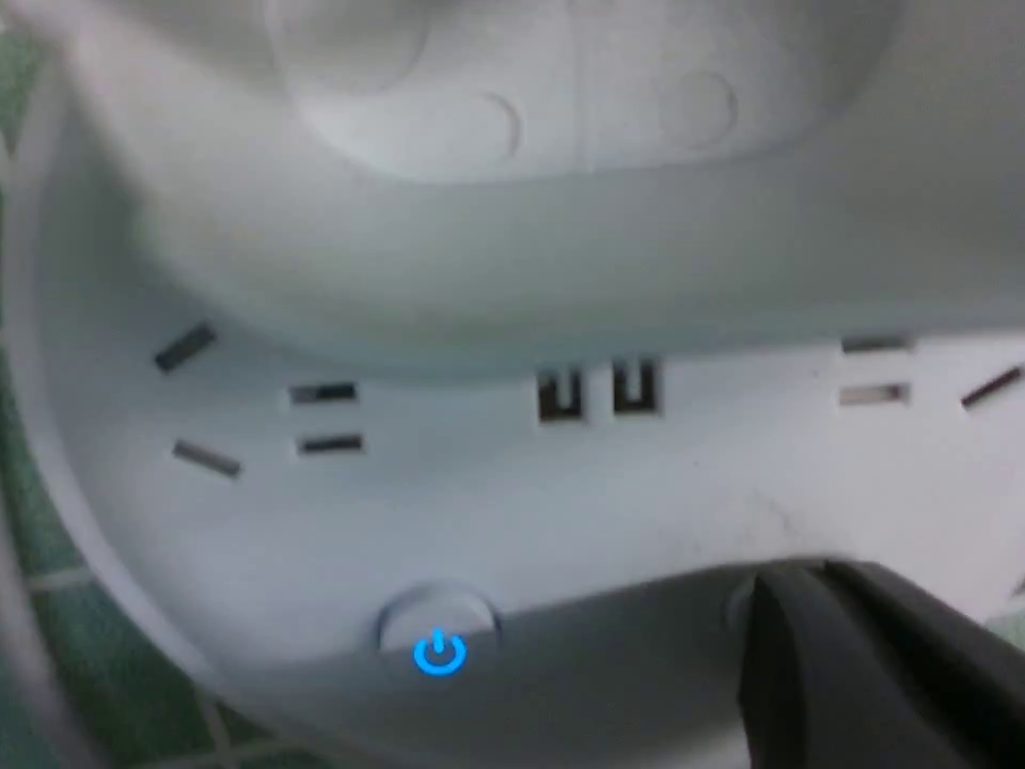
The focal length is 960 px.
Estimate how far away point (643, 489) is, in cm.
11.7
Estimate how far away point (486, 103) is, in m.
0.10
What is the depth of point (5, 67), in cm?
12.5
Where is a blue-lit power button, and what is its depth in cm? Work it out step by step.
Position in the image: (440, 628)
Endpoints: (379, 633), (498, 633)
Span in pixels = 498 − 379 = 119 px
Real span ≈ 1.5 cm
Distance = focal length × real span / span in pixels = 960 × 1.5 / 119 = 12.1 cm
